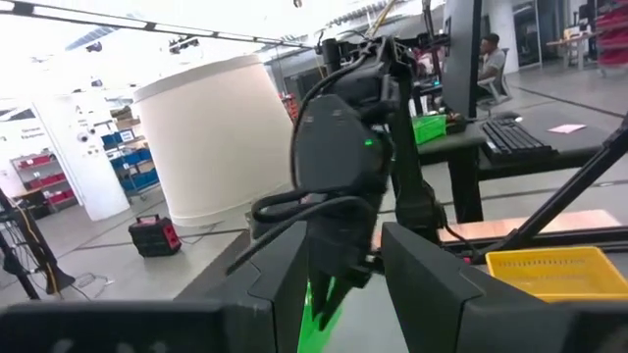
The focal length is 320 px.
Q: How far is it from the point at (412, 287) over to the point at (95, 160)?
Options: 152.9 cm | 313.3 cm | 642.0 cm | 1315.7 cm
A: 642.0 cm
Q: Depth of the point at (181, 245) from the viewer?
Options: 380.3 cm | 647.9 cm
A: 380.3 cm
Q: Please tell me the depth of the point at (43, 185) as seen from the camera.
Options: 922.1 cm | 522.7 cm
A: 522.7 cm
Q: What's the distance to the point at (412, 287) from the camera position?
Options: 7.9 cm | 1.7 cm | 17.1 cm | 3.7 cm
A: 7.9 cm
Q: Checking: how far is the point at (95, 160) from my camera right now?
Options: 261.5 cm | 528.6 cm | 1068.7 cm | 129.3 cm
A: 528.6 cm
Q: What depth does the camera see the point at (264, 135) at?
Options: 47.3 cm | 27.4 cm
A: 47.3 cm
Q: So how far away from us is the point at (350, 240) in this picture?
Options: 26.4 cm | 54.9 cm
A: 26.4 cm
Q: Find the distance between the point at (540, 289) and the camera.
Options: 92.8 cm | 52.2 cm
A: 52.2 cm
